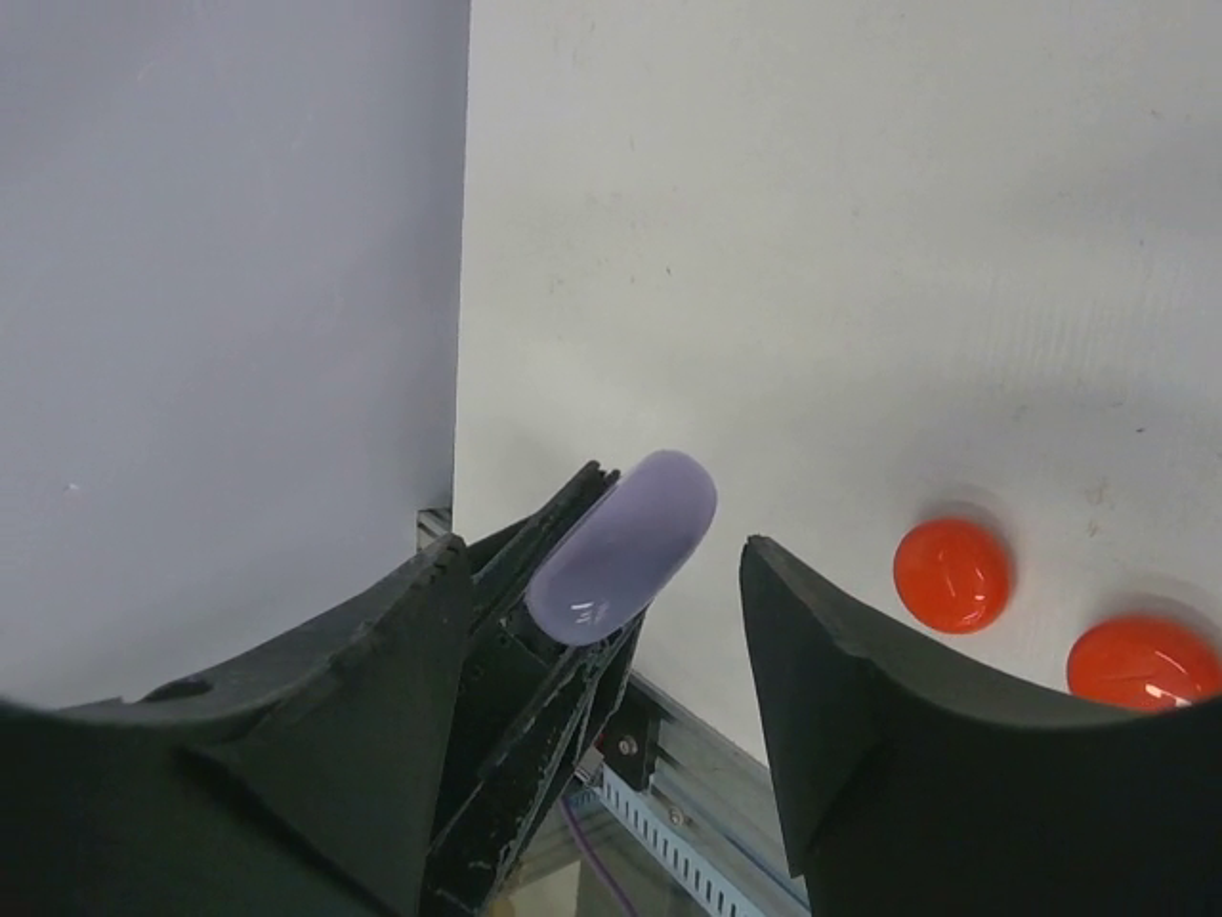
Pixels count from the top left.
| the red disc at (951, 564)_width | 4.6 cm |
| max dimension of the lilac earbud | 5.1 cm |
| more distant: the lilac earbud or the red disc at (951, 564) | the red disc |
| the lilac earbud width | 2.2 cm |
